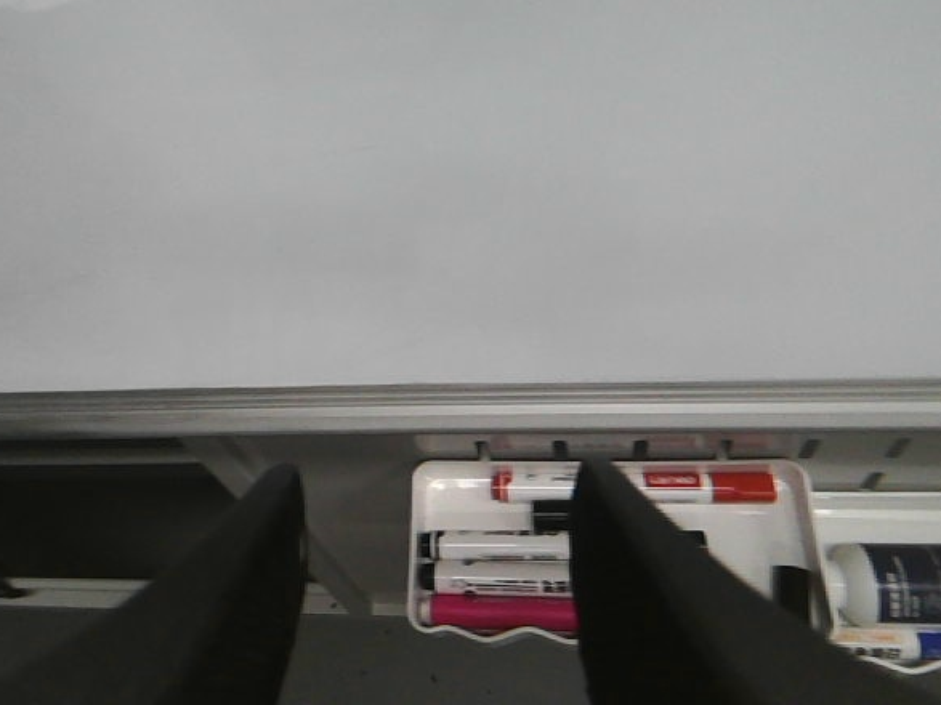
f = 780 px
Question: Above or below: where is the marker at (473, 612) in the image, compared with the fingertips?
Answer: Below.

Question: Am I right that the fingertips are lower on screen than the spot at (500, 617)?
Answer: No.

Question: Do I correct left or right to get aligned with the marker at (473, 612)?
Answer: Right.

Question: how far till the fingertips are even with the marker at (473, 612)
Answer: 0.212 metres.

